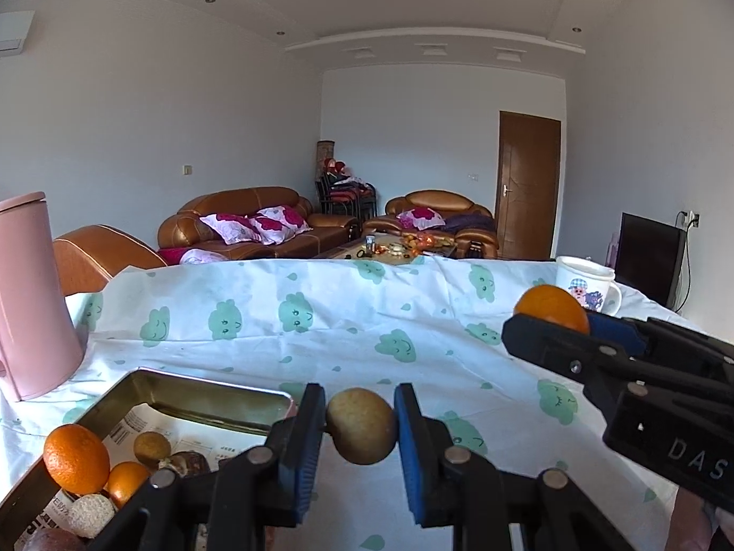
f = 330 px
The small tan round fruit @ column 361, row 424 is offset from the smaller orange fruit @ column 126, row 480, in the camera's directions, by 0.137 m right, 0.064 m up and 0.036 m back.
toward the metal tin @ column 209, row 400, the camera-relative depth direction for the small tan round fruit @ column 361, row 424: farther
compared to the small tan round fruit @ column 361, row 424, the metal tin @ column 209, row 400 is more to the left in this shot.
